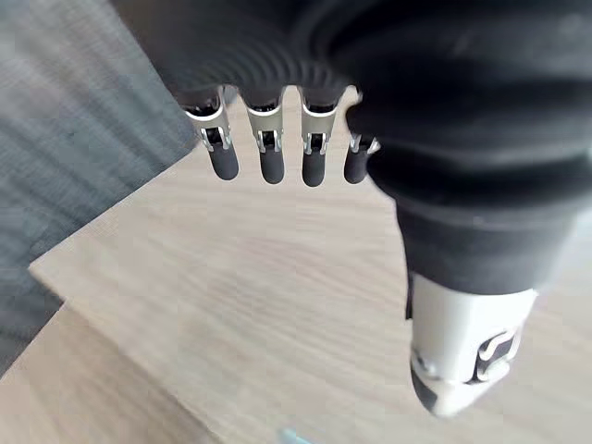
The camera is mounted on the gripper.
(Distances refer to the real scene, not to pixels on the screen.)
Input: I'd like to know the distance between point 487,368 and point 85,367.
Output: 22.2 inches
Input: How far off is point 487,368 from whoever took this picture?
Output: 2.4 inches
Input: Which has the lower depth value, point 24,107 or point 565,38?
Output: point 565,38
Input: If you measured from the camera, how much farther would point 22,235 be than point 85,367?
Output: 3.0 inches
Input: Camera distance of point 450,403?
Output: 2.7 inches
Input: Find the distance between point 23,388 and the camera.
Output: 18.3 inches
